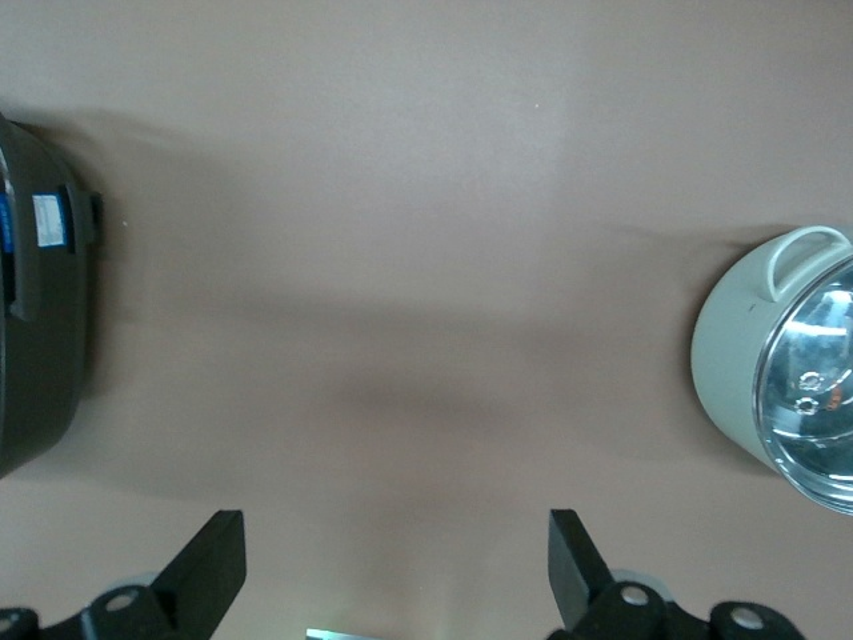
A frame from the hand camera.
Q1. Align with the pot at pixel (x=733, y=362): left or right?
A1. right

Q2. In the end effector's frame, where vertically is the pot at pixel (x=733, y=362) compared with the gripper's line of pointing in mm? Digits only. Use signs: + is up.
A2. 4

Q3. Lateral offset direction of the big black cooker at pixel (x=40, y=347) relative to the TCP: left or right?
A3. left

Q4. Along the approach direction, how far is the pot at pixel (x=733, y=362) past the fingertips in mm? Digits only.
A4. 299

Q5. How far in front of the tool tip does the big black cooker at pixel (x=40, y=347) sit along the approach axis, ignoring sideways offset in mm? Digits only.
A5. 294

